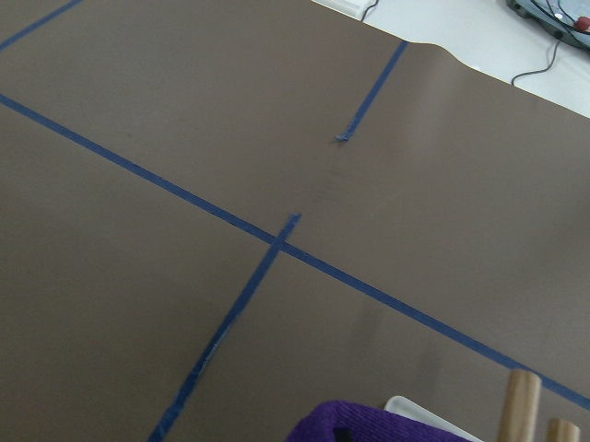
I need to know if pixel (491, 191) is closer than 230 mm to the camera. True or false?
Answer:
false
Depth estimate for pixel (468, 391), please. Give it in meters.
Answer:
It's 0.353 m away.
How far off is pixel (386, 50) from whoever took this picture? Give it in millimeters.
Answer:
Around 608 mm.
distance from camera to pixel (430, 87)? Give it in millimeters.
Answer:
Pixel (430, 87) sits about 573 mm away.
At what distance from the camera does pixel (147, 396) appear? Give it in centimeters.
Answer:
I'd say 32.2 cm.
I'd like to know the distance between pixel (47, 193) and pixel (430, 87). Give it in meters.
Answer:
That's roughly 0.474 m.
